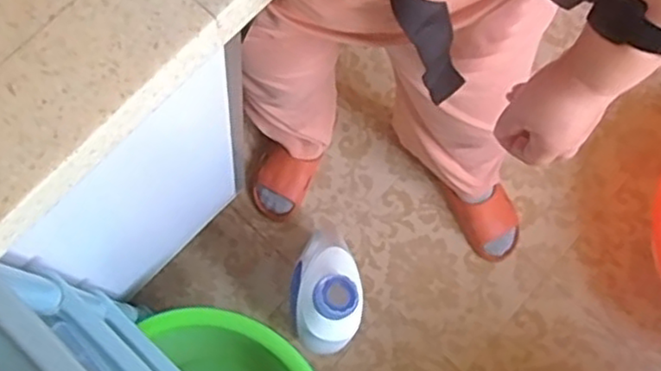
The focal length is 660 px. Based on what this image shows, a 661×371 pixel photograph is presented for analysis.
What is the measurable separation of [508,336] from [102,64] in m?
0.990

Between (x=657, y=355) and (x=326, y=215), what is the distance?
619 mm

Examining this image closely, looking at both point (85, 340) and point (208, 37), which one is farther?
point (85, 340)

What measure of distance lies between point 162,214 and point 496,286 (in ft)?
2.072

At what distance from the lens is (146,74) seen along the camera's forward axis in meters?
0.410

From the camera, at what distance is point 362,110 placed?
1280 millimetres

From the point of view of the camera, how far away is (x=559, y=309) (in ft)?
4.072

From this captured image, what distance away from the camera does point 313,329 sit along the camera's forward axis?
0.962m

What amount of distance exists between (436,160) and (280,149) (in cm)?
26.9

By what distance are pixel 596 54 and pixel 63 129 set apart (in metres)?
0.354

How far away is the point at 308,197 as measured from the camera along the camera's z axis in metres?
1.233

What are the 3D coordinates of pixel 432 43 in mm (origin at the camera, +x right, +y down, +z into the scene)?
(66, -95, 446)

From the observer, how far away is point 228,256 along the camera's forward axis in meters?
1.189

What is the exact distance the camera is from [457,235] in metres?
1.243

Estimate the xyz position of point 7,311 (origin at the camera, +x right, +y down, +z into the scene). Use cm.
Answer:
(-17.1, 6.7, 33.8)

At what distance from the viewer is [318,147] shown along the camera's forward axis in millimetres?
1179

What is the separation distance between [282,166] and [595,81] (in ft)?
2.501

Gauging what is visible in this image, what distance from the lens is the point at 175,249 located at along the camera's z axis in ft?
3.332

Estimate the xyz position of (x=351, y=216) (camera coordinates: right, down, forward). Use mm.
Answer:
(32, 55, 1235)
